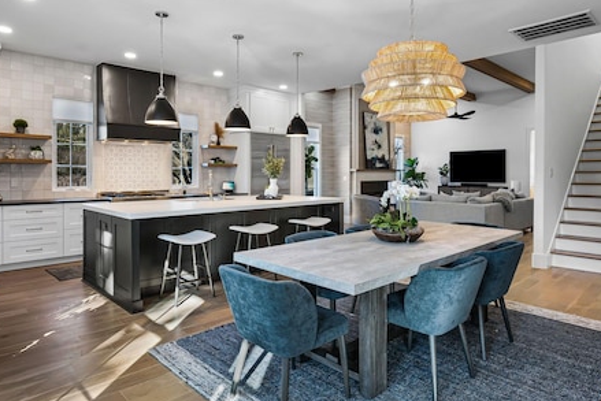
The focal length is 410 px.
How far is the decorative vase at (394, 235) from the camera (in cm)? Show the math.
Edge pixels: (372, 232), (424, 230)
Actual span ≈ 35.9 cm
Span in the image = sqrt((424 - 372)^2 + (232 - 230)^2) = 52 px
Depth = focal length * actual span / span in the image = 410 * 35.9 / 52 = 283.1 cm
